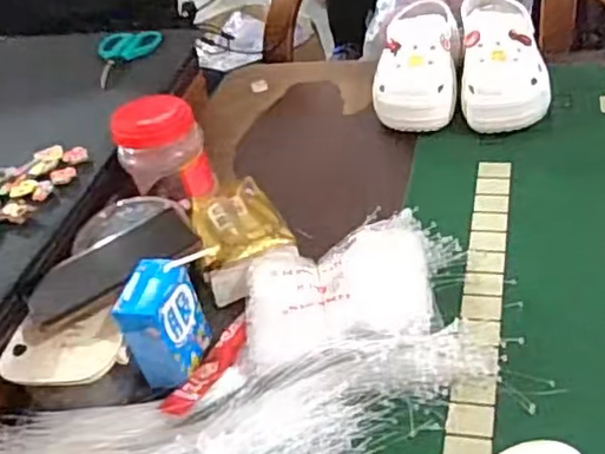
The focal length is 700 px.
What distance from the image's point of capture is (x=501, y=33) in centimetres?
87.9

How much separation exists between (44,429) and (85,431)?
3.8 centimetres

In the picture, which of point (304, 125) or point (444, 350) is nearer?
point (444, 350)

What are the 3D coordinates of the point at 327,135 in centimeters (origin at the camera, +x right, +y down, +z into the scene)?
(3.5, -12.6, 95.1)

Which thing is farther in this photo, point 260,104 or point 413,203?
point 260,104

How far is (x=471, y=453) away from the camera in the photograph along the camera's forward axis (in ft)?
1.898

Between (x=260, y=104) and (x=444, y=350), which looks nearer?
(x=444, y=350)

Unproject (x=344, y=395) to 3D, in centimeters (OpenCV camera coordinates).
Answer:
(3.8, 14.4, 61.7)

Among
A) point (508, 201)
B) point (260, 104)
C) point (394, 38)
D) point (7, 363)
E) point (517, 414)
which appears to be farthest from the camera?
point (260, 104)

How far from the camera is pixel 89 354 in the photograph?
2.151ft

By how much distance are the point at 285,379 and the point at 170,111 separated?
33.7cm

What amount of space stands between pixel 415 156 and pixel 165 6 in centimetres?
71.4

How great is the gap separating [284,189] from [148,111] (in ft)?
0.603

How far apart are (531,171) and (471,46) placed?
0.188 metres

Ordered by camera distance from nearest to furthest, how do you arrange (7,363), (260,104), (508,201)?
(7,363), (508,201), (260,104)

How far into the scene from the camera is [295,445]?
59.7 centimetres

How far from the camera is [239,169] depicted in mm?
911

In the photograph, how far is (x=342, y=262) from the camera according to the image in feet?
2.276

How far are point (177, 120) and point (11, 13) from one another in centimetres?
72.4

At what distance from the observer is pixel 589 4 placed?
4.000 ft

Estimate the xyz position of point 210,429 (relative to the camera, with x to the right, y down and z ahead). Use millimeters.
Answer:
(-74, 167, 611)

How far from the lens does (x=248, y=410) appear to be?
614 millimetres

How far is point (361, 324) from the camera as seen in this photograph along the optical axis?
0.653 metres
